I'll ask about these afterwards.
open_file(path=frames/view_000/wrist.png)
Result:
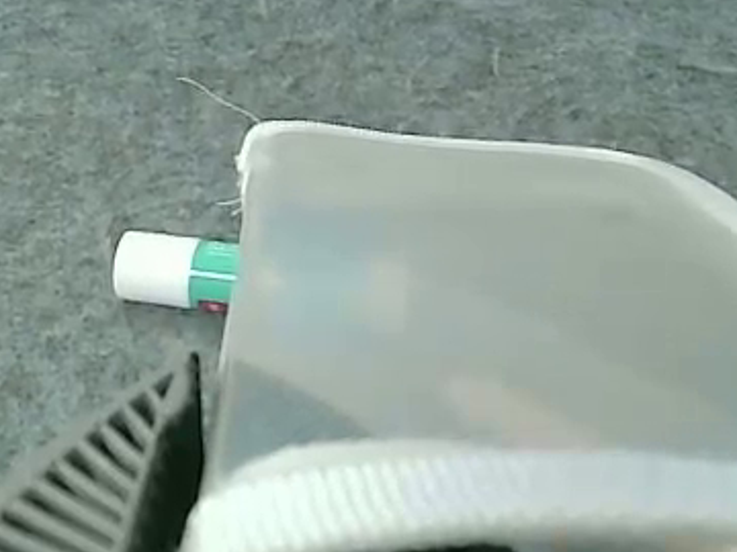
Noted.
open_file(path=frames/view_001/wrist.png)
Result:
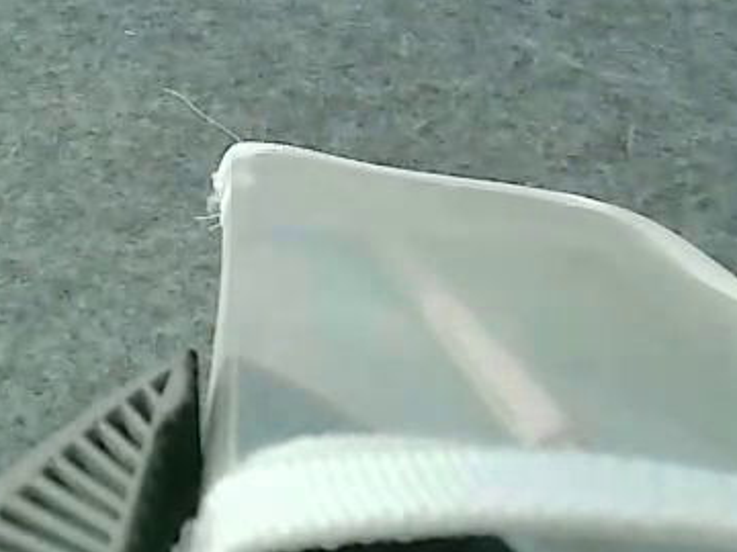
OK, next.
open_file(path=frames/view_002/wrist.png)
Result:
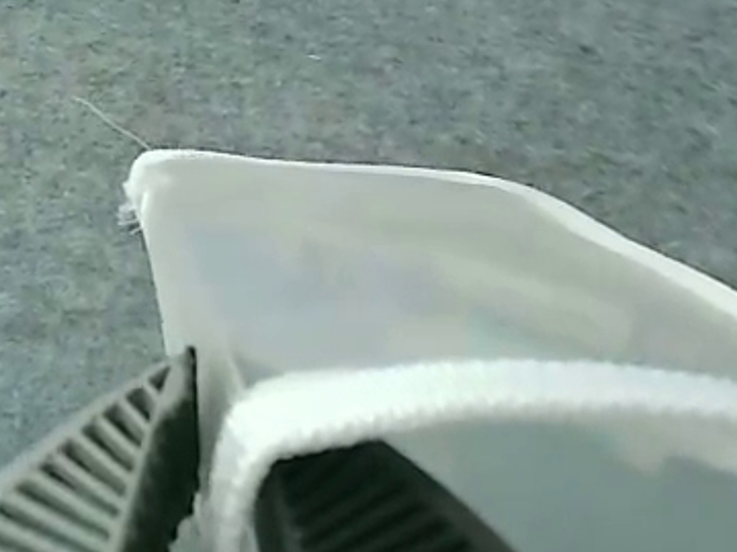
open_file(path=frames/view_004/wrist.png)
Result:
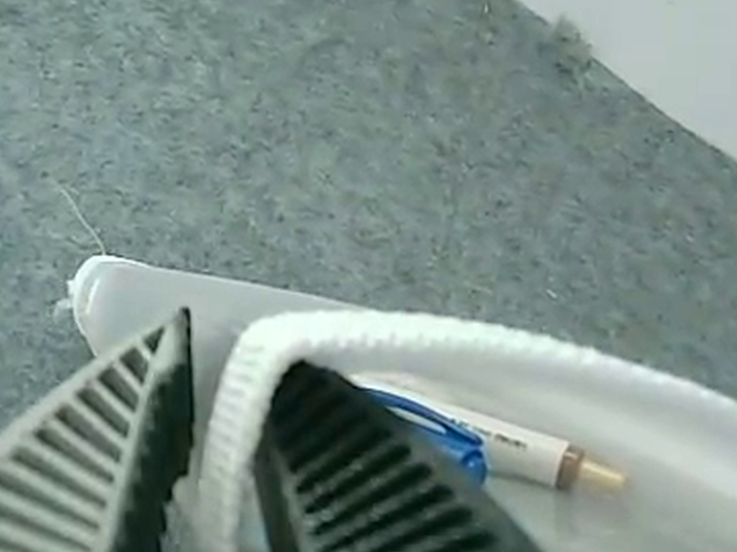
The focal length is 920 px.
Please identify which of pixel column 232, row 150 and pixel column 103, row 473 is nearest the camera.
pixel column 103, row 473
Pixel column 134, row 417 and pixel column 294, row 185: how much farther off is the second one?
27.7 centimetres
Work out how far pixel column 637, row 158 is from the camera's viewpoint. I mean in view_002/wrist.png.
35.6 centimetres
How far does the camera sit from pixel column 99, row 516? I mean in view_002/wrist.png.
9.5 centimetres
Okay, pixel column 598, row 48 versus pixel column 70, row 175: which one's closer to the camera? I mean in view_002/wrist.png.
pixel column 70, row 175
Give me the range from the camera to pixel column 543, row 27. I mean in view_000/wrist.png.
28.5 centimetres
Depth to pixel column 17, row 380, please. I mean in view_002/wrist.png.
27.3 centimetres
